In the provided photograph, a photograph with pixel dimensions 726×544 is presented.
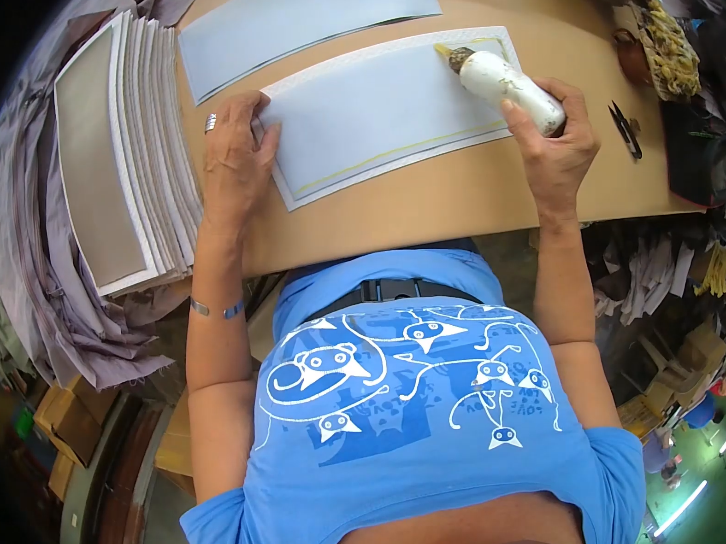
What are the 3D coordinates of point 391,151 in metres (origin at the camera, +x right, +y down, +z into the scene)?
(0.025, -0.118, 0.256)

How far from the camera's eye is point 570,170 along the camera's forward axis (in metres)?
0.158

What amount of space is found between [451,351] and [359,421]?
73 mm

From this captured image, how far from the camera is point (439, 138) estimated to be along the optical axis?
250 millimetres

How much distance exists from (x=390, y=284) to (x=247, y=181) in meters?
0.154

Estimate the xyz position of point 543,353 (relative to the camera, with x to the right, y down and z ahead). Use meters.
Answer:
(0.137, 0.062, 0.177)

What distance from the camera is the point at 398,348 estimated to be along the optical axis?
17.4 centimetres

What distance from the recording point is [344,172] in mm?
263

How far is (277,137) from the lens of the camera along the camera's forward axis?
0.750 ft

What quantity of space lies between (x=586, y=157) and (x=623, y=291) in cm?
82.6

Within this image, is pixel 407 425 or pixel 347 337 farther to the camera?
pixel 347 337

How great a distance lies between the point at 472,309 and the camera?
0.651ft

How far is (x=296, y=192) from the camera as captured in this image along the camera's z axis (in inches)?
10.52

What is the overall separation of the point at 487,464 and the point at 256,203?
0.252 metres

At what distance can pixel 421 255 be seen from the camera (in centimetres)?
28.5

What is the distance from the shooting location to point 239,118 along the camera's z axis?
0.178 m

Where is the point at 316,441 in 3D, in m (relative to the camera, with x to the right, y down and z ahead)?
(-0.031, 0.100, 0.145)

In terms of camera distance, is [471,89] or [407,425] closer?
[407,425]

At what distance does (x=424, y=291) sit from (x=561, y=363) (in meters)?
0.155

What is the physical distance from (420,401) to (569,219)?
7.44 inches
